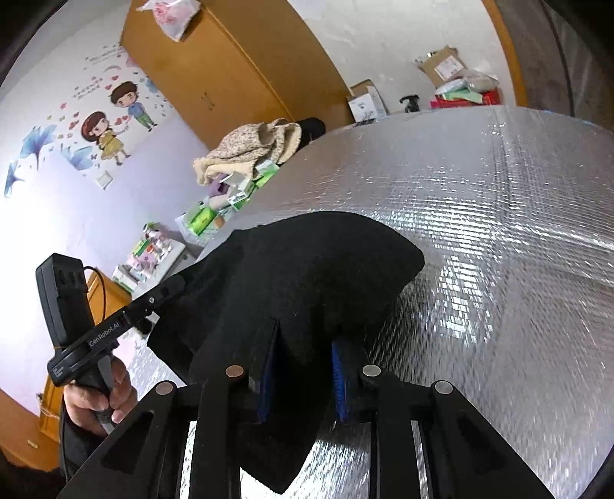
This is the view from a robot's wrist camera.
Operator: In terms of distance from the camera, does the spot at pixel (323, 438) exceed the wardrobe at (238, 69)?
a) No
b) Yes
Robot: a)
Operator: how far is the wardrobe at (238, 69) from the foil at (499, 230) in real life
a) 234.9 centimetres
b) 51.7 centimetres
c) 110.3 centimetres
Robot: c)
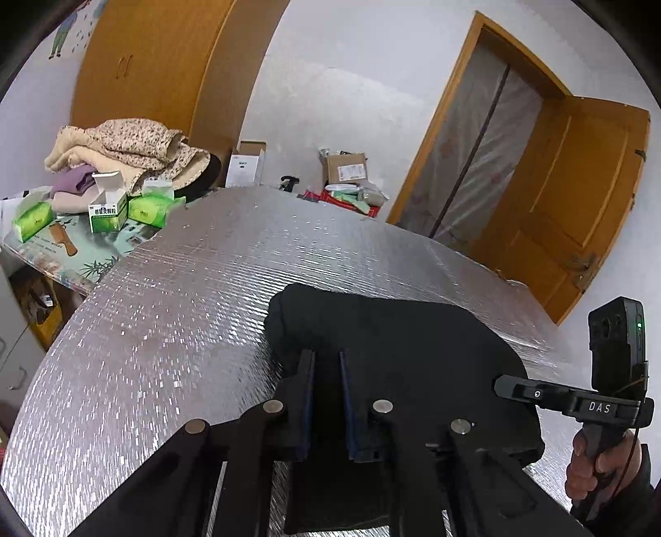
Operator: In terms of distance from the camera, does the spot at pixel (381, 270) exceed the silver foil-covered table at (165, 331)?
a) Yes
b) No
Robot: a)
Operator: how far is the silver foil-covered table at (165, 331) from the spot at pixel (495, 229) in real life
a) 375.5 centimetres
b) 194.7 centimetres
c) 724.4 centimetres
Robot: b)
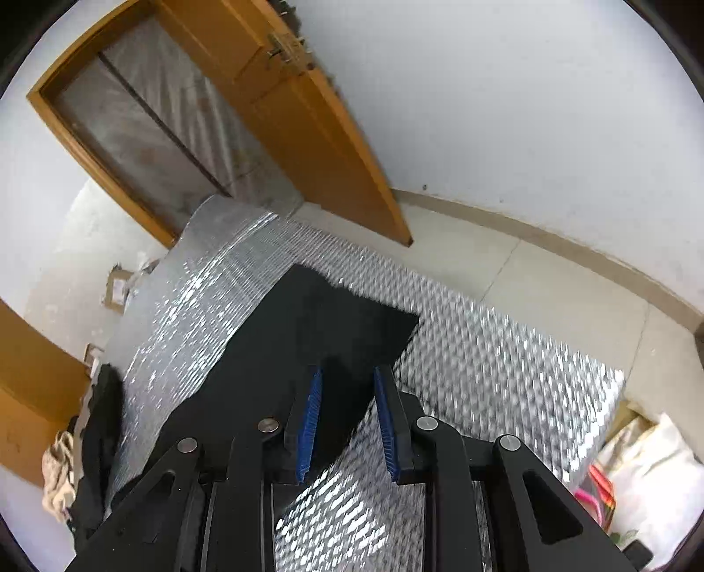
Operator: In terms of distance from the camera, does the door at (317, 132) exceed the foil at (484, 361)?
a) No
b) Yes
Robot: b)
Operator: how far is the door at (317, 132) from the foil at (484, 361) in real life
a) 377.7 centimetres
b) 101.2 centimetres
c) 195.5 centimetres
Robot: b)
